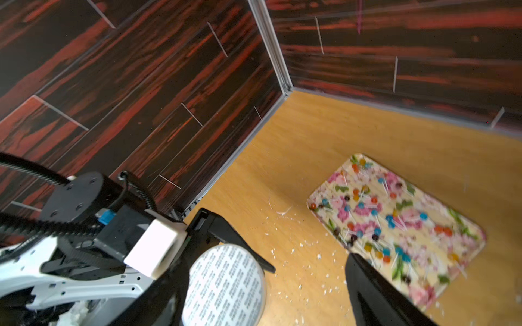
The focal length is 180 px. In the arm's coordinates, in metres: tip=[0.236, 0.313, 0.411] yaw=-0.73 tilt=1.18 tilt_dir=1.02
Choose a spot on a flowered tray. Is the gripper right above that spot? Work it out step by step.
Flowered tray: at (419, 242)
Where the gripper would land: (343, 307)
Offset right in the picture ≈ 0.178 m
Offset up in the picture ≈ 0.099 m
Picture right, in the arm's axes = (cos(yaw), sin(yaw)) = (cos(-0.73), sin(-0.73)) = (0.745, -0.667)
Picture up, in the arm's axes = (-sin(yaw), cos(yaw)) = (0.667, 0.745)
Move = offset right · picture right + offset up · picture up = 0.178 · (0.745, -0.667) + 0.099 · (0.667, 0.745) = (0.199, -0.045) m
Target = tip + move = (0.236, 0.313) + (0.199, -0.045) = (0.435, 0.268) m
Length of the move = √(0.199² + (-0.045)²) = 0.204 m
Lined up (within 0.02 m)? 0.204 ≥ 0.02, so no
